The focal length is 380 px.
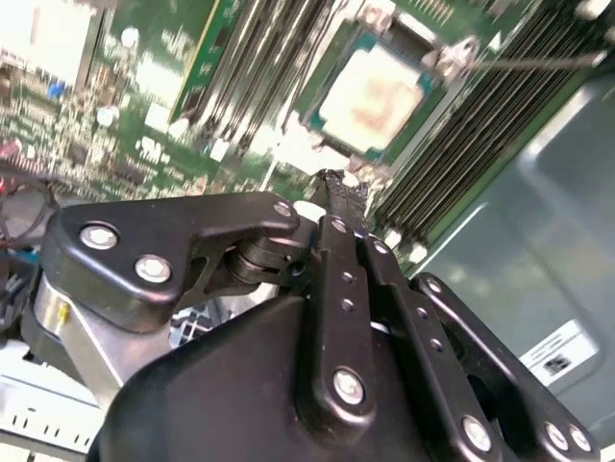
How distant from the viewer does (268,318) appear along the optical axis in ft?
0.260

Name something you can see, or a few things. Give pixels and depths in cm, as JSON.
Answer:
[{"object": "cpu", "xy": [377, 91], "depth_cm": 19.4}, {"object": "thin locking lever", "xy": [538, 63], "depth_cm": 19.1}]

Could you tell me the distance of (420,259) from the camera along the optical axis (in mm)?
238

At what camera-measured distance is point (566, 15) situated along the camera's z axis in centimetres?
17.7

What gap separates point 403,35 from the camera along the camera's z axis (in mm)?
184

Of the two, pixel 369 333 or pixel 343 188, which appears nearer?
pixel 369 333

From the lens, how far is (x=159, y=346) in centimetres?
7.1

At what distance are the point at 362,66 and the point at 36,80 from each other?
17.4 centimetres

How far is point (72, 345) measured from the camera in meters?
0.071

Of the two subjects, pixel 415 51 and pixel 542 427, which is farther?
pixel 415 51

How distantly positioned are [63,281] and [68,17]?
6.71 inches

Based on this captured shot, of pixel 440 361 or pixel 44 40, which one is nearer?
pixel 440 361

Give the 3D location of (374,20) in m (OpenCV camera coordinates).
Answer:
(0.032, -0.099, 0.179)

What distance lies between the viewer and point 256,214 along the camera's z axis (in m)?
0.107

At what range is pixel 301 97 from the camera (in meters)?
0.201

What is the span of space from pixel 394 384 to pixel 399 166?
0.535ft

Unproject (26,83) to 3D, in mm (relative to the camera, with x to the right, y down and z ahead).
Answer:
(-151, -79, 203)

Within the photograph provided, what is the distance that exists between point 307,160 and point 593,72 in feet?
0.506
